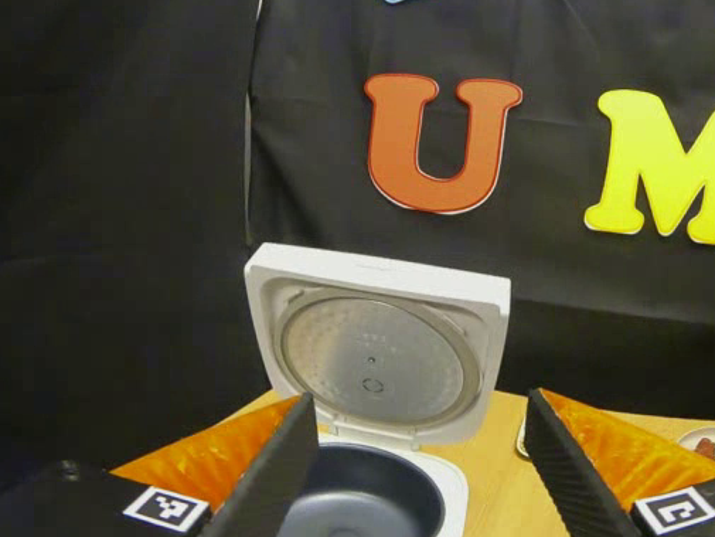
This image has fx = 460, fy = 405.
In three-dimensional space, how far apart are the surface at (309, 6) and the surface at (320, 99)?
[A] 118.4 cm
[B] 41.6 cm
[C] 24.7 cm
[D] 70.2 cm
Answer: [C]
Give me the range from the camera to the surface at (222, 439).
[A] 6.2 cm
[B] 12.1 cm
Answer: [B]
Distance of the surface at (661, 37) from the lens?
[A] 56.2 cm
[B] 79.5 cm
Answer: [A]
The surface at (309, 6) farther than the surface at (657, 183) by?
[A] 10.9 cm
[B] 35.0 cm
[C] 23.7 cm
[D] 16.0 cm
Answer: [D]
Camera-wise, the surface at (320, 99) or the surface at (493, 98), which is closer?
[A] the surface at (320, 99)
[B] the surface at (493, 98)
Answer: [B]
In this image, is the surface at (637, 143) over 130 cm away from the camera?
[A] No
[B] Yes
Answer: [A]
